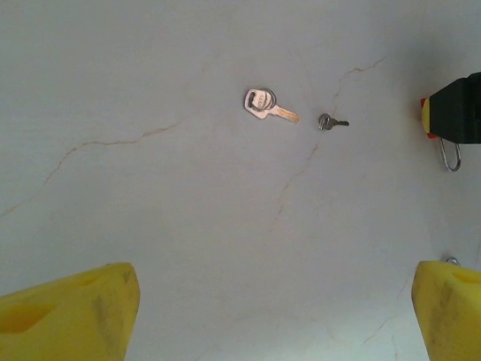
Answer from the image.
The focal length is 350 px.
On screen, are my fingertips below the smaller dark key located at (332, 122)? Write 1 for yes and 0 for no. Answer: 1
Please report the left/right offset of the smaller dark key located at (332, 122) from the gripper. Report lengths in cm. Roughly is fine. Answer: right 5
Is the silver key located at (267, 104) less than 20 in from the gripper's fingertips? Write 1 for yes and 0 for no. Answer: 1
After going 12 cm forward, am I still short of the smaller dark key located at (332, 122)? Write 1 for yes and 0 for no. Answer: 1
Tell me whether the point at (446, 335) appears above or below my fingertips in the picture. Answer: below
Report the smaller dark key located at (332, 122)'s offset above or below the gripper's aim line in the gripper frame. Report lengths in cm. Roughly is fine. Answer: down 4
